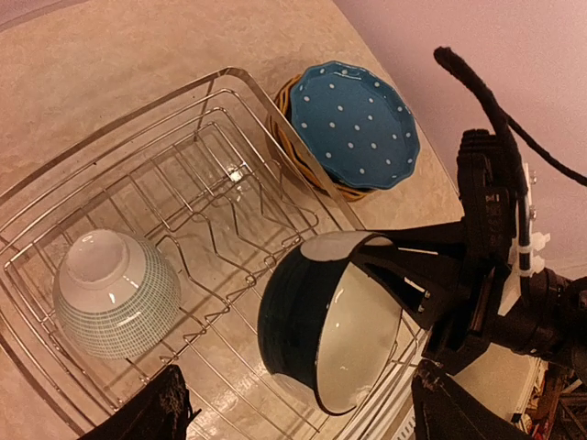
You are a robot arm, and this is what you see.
**what sideways move puts the gripper in line with the blue dotted plate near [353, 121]?
A) left: 8.1 cm
B) right: 8.1 cm**
B)

**sideways move needed to align with the bowl near [116, 293]?
A) left: 12.0 cm
B) right: 12.0 cm**
A)

**How far must the jaws travel forward to reach the level of the blue dotted plate?
A) 37.4 cm
B) 26.5 cm**
A)

**In the gripper's own coordinates, how far up or down is the blue dotted plate from its approach axis?
A) down: 2.3 cm
B) up: 2.3 cm**
B)

